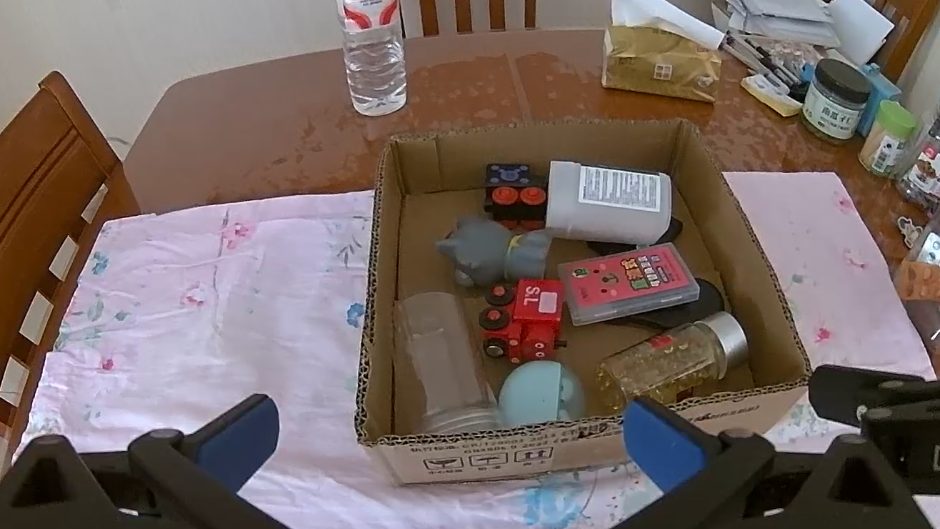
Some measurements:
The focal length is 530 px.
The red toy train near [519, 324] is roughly five centimetres across.
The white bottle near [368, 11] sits forty-five centimetres from the camera.
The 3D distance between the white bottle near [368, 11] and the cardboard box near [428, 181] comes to eighteen centimetres.
